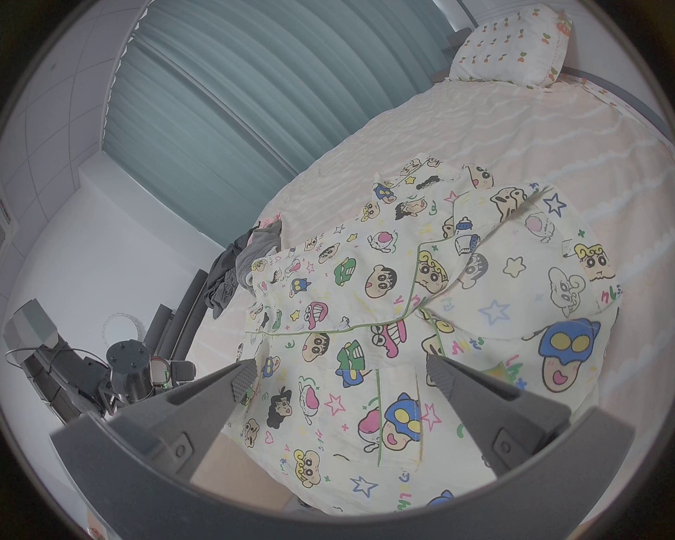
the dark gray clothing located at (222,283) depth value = 73.8 centimetres
